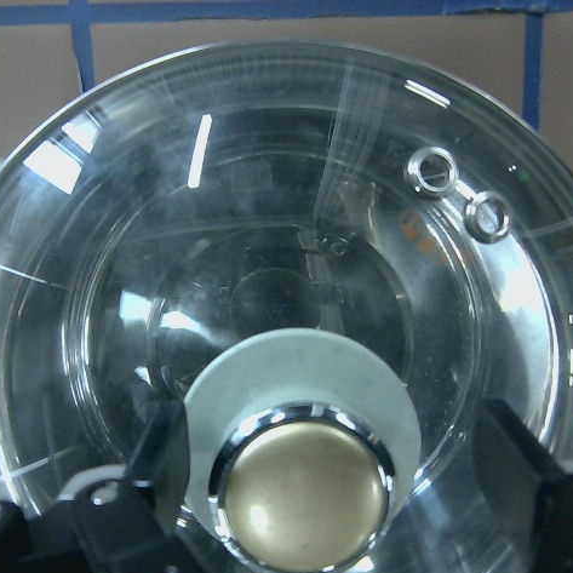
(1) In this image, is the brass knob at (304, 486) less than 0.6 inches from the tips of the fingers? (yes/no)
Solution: no
